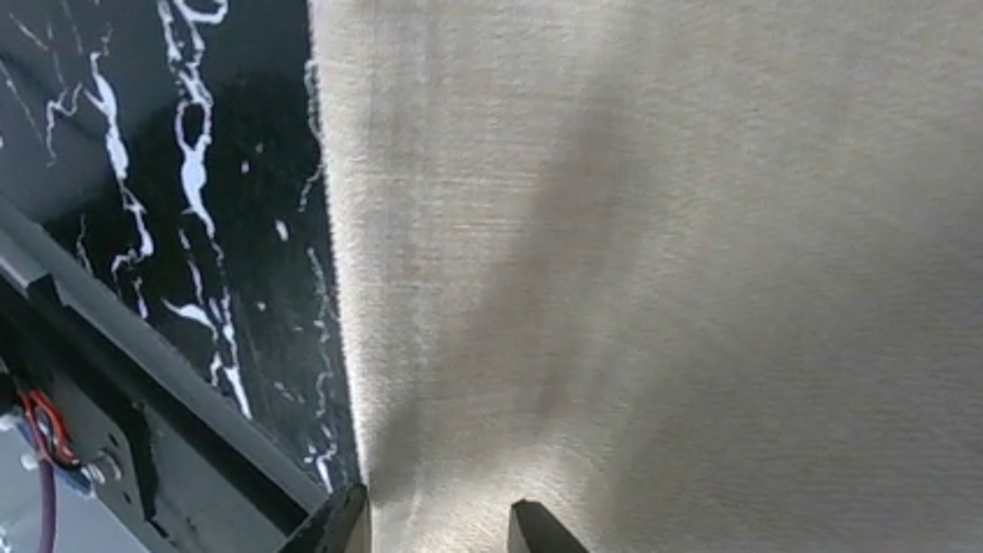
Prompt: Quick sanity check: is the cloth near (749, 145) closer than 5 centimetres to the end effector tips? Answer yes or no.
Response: no

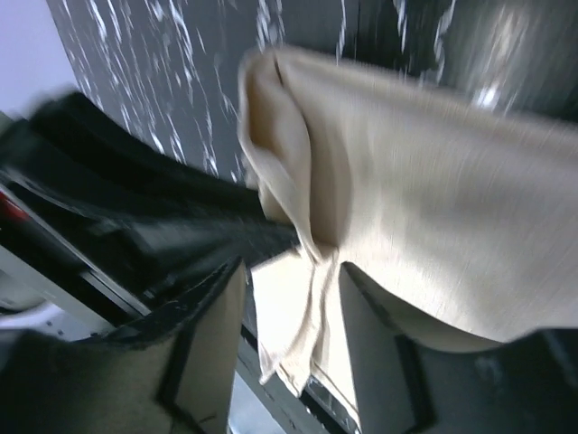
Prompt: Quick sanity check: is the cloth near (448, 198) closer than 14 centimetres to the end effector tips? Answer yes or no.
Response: yes

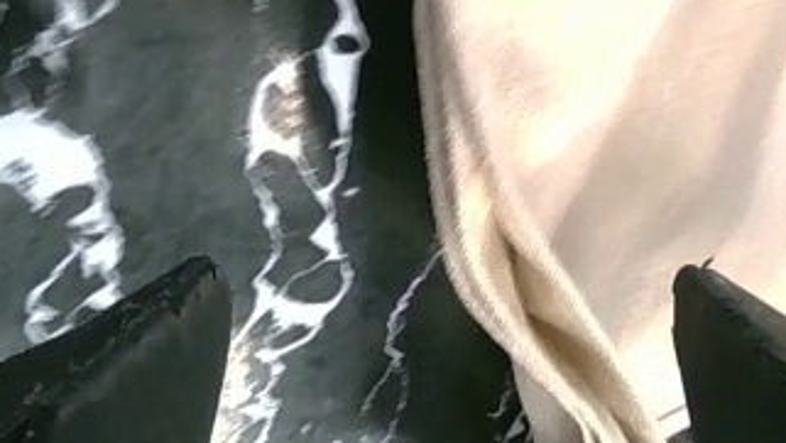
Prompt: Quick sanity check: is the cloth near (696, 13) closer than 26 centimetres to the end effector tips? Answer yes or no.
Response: yes

